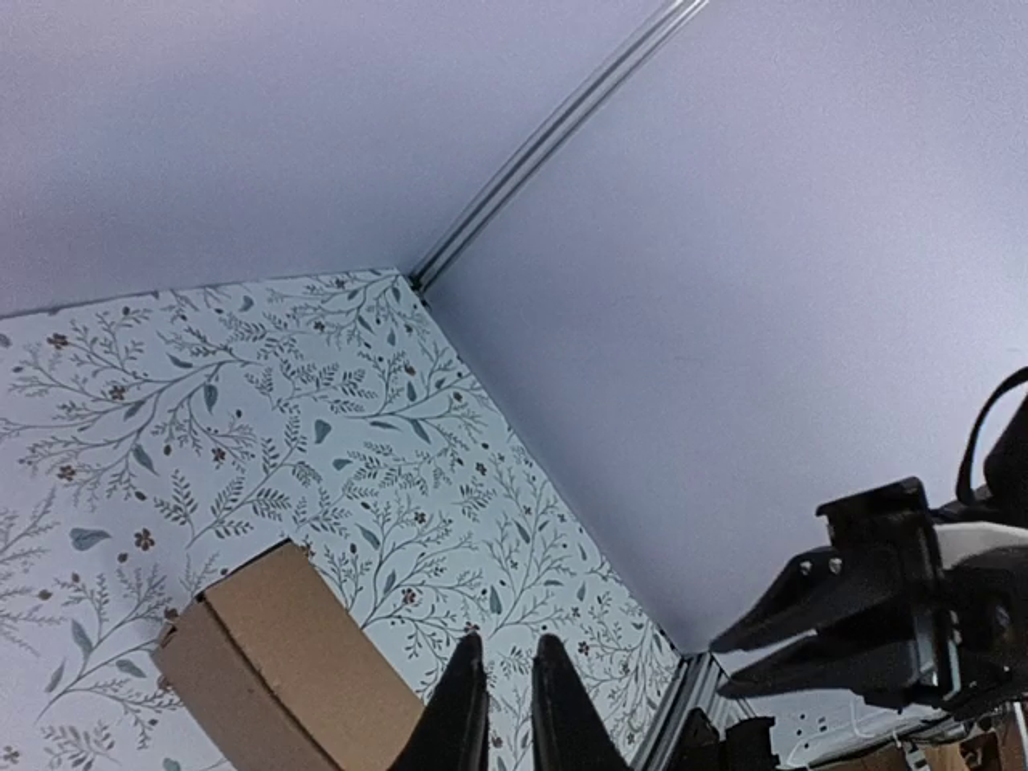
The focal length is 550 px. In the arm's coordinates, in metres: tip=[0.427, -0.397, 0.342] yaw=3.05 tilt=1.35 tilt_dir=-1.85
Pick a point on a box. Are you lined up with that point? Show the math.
Box: at (269, 662)
Going straight down, the gripper lands at: (175, 742)
Offset right in the image: about 0.002 m
Offset up in the image: about 0.031 m
Image right, in the arm's axes = (cos(yaw), sin(yaw)) = (cos(3.05), sin(3.05)) = (-0.996, 0.091)
Image up, in the arm's axes = (-sin(yaw), cos(yaw)) = (-0.091, -0.996)
Move = offset right * image right + offset up * image up = 0.002 * (-0.996, 0.091) + 0.031 * (-0.091, -0.996) = (-0.005, -0.031) m
New position = tip + move = (0.427, -0.397) + (-0.005, -0.031) = (0.422, -0.428) m
Length of the move = sqrt((-0.005)^2 + (-0.031)^2) = 0.031 m
Lined up (within 0.02 m)? 0.031 >= 0.02, so no
